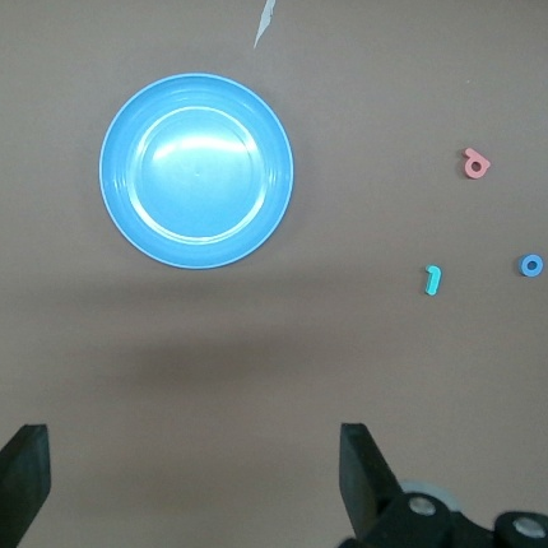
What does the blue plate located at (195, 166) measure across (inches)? Approximately 7.8 in.
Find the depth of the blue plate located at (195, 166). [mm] Approximately 521 mm.
